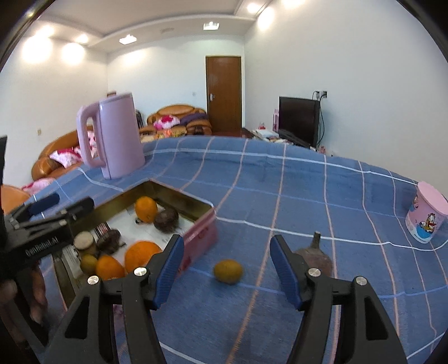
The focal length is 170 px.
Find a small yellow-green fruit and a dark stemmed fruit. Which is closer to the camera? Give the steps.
Small yellow-green fruit: at (228, 271), depth ≈ 15.2 cm
Dark stemmed fruit: at (316, 256), depth ≈ 13.2 cm
Compare the depths: 13.2 < 15.2
Answer: dark stemmed fruit
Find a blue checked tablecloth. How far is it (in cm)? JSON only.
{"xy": [280, 179], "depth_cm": 32.3}
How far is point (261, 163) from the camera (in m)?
0.343
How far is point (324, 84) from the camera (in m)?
1.171
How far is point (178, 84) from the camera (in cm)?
341.9
